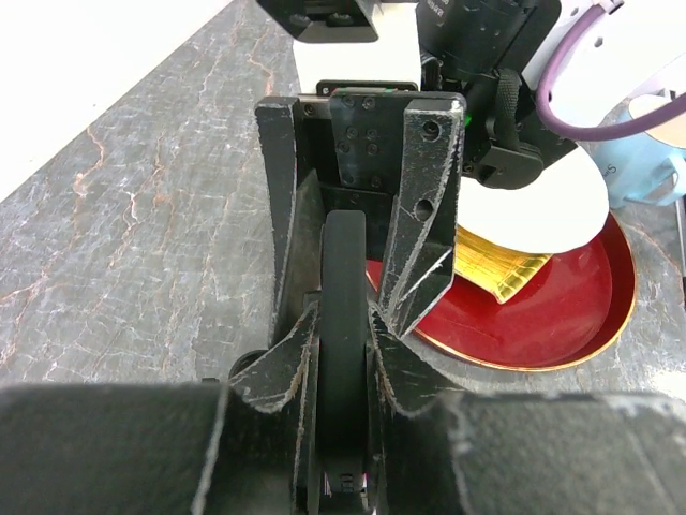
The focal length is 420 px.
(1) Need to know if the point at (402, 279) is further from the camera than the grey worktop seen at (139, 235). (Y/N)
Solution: N.
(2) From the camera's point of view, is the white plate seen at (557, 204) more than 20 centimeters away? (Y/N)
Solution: Y.
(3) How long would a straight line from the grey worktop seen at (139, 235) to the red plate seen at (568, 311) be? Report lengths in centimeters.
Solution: Roughly 43.5 centimeters.
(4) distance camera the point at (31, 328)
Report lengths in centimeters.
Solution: Roughly 35.6 centimeters.
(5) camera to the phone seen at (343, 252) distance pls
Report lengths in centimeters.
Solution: Roughly 12.1 centimeters.
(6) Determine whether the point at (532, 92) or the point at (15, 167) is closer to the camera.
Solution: The point at (532, 92).
